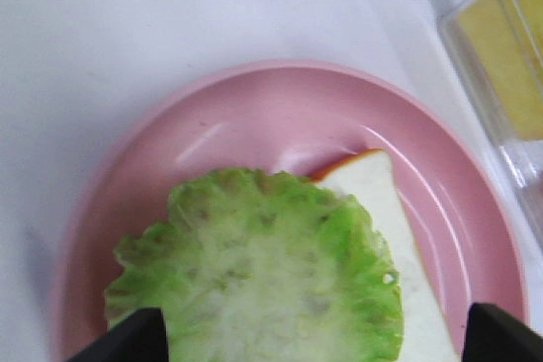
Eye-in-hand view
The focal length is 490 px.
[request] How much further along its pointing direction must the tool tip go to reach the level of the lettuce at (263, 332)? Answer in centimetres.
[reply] Around 5.3 centimetres
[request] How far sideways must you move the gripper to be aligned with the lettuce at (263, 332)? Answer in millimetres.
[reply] Left: 18 millimetres
